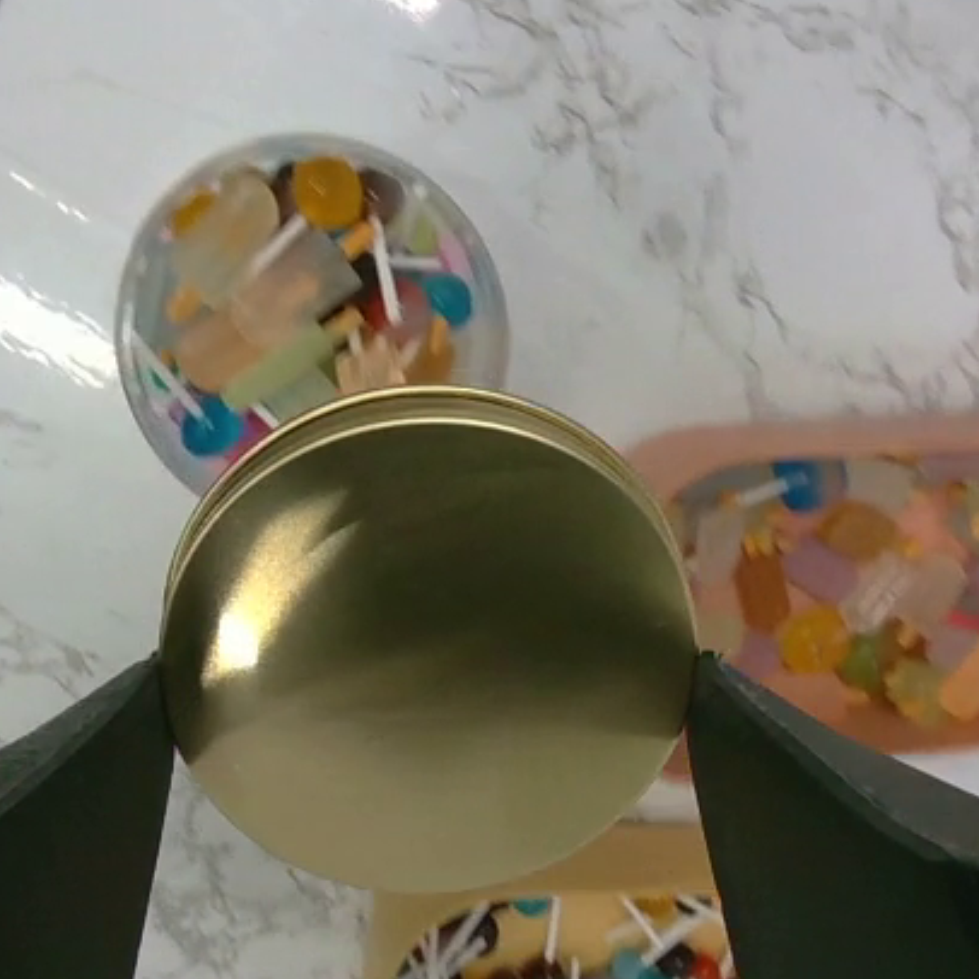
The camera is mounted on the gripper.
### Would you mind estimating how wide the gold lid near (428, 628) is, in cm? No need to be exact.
~8 cm.

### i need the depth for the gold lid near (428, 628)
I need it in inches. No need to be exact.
~5 in.

